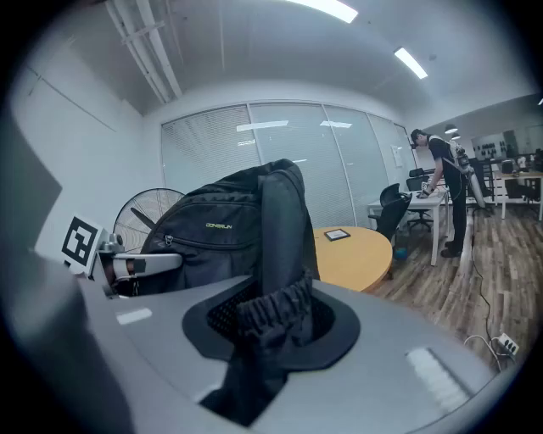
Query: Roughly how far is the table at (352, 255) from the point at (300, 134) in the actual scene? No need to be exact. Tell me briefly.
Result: Approximately 1.5 m.
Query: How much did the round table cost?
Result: I can't tell its price from the photo.
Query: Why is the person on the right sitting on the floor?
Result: They're standing, leaning over a desk.
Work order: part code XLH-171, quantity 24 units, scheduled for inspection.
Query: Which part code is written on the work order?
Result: The part code on the work order is XLH-171.
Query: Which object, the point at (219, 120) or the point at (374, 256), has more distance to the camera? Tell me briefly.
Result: Probably the point at (219, 120).
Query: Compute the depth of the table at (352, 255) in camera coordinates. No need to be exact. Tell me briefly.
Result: Roughly 0.6 m.
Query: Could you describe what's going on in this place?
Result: This looks like an office or workshop seen through a very wide, rounded lens, with a dark bag close to the camera and a round wooden-topped table behind it. Frosted glass panels line the back wall under bright ceiling lights. On the right, a person in dark clothes leans over a white desk on a wood-look floor.
